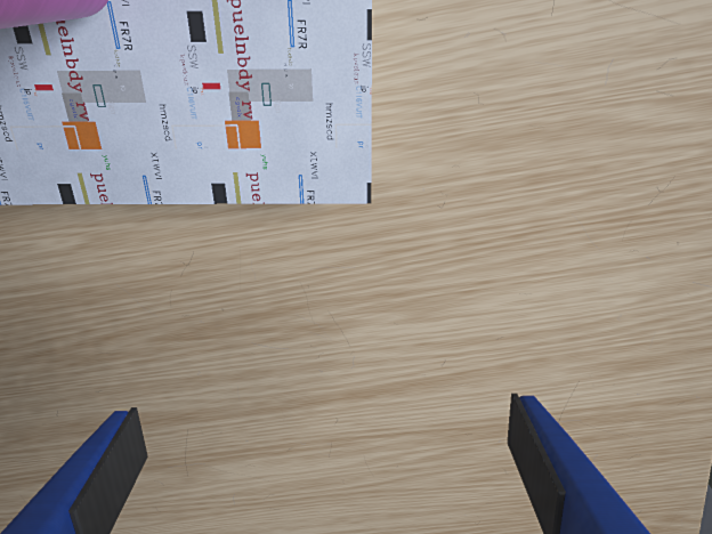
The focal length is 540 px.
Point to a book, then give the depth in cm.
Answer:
(187, 102), 17.8 cm

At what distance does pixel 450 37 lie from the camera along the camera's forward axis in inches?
7.84

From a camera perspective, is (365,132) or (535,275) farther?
(535,275)

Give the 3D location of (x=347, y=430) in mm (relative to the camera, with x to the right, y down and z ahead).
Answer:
(-5, 89, 293)

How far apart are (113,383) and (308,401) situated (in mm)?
102

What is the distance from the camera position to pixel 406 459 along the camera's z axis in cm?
30.3

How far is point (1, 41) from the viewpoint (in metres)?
0.171

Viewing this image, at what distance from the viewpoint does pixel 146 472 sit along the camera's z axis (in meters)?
0.312

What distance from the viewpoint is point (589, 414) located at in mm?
285

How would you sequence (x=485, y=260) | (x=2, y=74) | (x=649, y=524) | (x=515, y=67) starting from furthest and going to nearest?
(x=649, y=524) → (x=485, y=260) → (x=515, y=67) → (x=2, y=74)

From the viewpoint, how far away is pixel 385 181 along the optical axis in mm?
226

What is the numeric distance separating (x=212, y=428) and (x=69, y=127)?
177 mm

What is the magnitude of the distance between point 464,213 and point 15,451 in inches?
11.09

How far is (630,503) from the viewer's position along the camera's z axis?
316mm

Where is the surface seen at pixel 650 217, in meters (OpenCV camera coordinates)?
(0.127, -0.021, 0.231)

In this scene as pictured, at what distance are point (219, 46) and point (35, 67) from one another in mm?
61

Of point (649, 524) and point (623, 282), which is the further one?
point (649, 524)

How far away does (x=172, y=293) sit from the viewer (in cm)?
25.4
